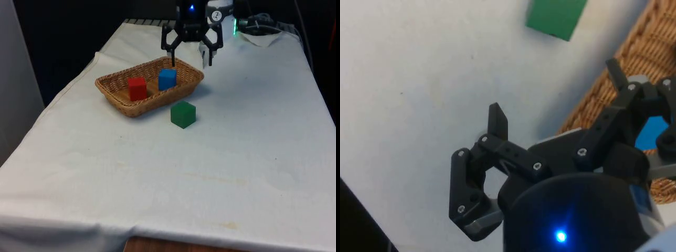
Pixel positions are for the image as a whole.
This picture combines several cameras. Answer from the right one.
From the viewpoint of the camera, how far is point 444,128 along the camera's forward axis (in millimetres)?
465

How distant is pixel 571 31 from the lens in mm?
327

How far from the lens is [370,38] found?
1.300 ft

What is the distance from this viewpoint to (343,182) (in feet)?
1.79

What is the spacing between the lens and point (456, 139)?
0.48 metres

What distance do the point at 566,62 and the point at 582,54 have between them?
0.068 feet

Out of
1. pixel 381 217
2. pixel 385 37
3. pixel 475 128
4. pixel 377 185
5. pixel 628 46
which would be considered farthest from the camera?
pixel 381 217

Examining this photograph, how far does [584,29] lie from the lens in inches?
14.69

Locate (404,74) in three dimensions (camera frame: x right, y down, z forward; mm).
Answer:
(-136, -75, 420)

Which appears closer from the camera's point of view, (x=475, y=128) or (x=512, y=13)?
(x=512, y=13)

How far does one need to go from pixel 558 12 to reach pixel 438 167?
0.31 metres

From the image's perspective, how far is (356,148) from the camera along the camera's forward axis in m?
0.50

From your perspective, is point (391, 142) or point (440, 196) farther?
point (440, 196)

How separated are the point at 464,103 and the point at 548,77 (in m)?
0.12

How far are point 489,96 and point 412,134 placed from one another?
13.7 centimetres

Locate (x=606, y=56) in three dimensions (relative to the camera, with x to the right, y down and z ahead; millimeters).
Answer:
(117, -91, 389)

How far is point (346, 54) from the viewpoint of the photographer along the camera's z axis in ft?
1.34
